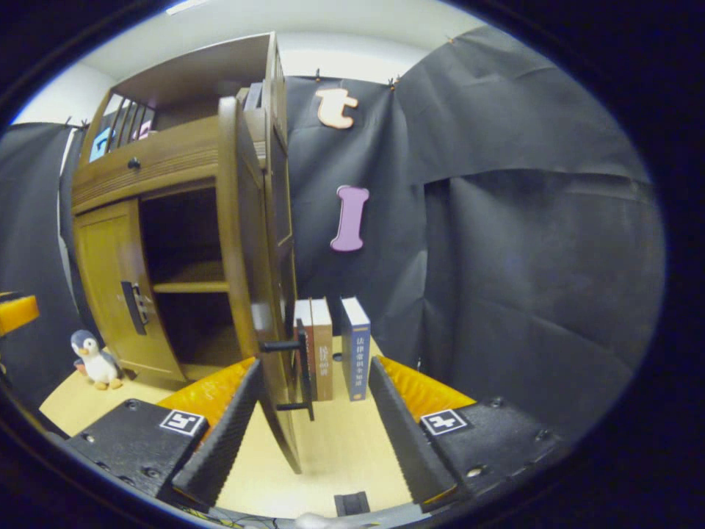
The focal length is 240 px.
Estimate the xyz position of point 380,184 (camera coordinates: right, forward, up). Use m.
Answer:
(0.135, 0.978, 0.396)

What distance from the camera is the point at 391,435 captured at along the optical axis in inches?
3.15

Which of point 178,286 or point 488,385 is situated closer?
point 178,286

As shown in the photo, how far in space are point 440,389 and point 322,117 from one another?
1098 millimetres

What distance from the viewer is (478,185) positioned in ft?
2.016

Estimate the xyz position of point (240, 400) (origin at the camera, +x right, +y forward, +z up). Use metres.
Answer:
(-0.050, 0.083, -0.073)

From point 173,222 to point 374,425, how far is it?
0.904 m

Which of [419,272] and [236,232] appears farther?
[419,272]

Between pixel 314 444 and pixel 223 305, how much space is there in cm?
58.9

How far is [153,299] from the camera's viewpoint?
0.360m

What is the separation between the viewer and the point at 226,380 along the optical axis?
0.319 feet

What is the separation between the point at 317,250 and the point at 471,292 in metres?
0.628

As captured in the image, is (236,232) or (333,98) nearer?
(236,232)

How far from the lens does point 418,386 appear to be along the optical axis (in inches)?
3.99

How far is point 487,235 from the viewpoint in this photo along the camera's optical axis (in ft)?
2.022

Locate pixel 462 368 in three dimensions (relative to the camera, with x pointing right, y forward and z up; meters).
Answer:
(0.419, 0.712, -0.417)

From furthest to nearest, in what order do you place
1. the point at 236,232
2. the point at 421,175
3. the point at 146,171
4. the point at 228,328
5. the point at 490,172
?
the point at 421,175, the point at 228,328, the point at 490,172, the point at 146,171, the point at 236,232

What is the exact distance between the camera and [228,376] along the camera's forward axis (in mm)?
101

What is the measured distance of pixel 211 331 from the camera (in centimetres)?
64.3

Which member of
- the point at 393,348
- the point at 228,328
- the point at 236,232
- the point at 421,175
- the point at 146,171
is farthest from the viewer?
the point at 393,348

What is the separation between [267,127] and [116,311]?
58.5cm

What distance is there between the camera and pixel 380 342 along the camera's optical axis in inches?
43.85

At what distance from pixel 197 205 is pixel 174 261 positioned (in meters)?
0.223
